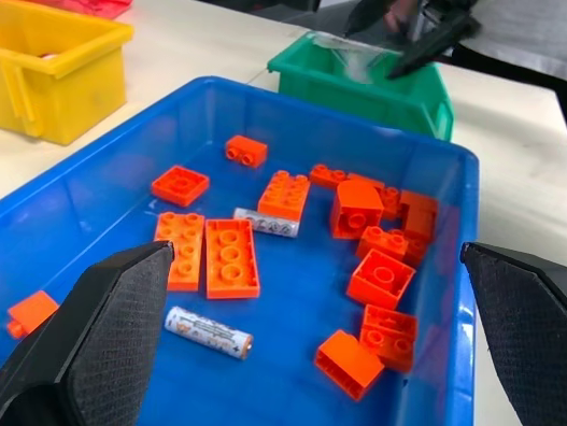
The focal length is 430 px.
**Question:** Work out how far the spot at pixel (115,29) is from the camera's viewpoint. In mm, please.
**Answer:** Roughly 401mm.

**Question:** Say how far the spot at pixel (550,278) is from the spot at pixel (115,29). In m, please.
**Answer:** About 0.430m apart.

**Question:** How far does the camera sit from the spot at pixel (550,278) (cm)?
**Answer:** It's roughly 7.1cm from the lens.

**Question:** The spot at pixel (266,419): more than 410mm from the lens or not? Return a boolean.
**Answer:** False

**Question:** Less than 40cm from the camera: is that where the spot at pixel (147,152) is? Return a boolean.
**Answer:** True

